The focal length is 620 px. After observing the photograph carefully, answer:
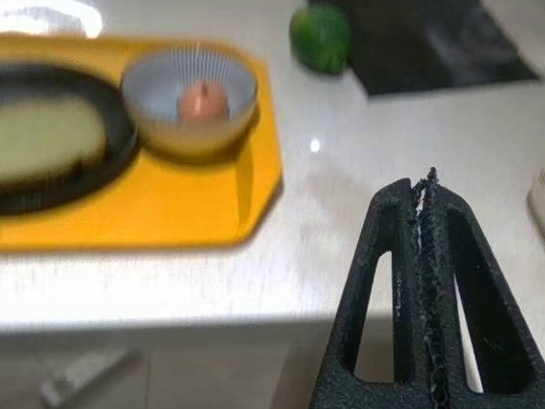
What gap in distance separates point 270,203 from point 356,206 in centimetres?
7.6

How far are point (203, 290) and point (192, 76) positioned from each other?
8.68 inches

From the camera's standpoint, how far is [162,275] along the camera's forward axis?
47.6cm

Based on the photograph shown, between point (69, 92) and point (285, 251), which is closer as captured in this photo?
point (285, 251)

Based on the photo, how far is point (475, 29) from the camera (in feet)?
2.632

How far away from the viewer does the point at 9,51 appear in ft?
2.164

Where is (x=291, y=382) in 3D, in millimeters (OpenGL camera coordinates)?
(43, -390, -1346)

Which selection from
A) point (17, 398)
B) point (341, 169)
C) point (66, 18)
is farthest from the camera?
point (17, 398)

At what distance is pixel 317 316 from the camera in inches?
18.04

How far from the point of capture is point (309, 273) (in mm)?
485

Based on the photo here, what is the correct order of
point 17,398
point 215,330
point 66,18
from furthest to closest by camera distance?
point 17,398 → point 66,18 → point 215,330

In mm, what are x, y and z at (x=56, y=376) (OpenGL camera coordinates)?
(-436, -353, -1319)

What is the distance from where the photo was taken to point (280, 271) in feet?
1.588

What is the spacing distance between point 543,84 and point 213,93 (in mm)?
415

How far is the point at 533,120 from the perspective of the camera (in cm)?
66.4

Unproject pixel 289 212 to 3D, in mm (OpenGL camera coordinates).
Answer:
(16, -7, -531)

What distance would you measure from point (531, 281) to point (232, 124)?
0.930 ft

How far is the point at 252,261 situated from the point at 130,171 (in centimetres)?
14.3

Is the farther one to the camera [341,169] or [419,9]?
[419,9]

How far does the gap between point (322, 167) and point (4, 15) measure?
392mm

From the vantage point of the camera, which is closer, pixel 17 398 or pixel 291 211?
pixel 291 211

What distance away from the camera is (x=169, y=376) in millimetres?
1352

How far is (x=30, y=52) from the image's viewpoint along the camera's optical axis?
2.177 ft
